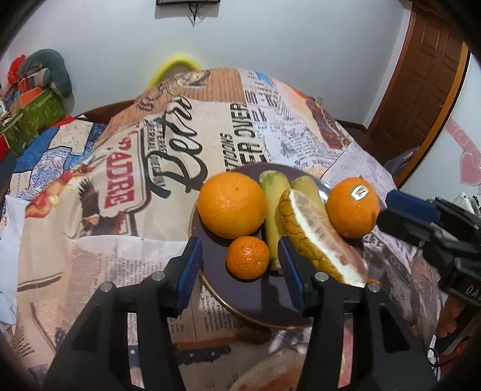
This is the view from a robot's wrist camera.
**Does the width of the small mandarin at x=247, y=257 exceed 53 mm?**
No.

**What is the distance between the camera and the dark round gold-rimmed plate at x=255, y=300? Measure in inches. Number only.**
5.3

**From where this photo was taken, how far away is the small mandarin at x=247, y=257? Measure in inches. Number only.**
5.4

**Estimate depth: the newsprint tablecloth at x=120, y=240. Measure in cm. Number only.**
14.3

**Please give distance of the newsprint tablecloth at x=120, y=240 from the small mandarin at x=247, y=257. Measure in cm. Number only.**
11.9

